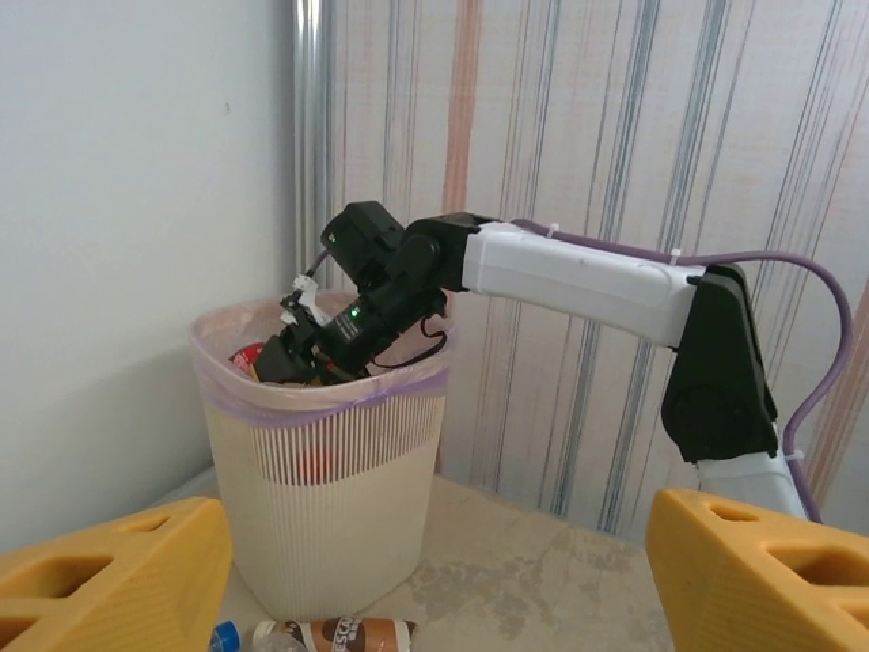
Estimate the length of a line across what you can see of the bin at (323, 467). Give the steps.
Physical span ≈ 23.2 cm
Edges: (213, 453), (430, 478)
Span in pixels = √((430 - 213)² + (478 - 453)²) = 218 px
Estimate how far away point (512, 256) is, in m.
0.42
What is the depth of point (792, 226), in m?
0.60
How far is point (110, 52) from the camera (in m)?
0.61
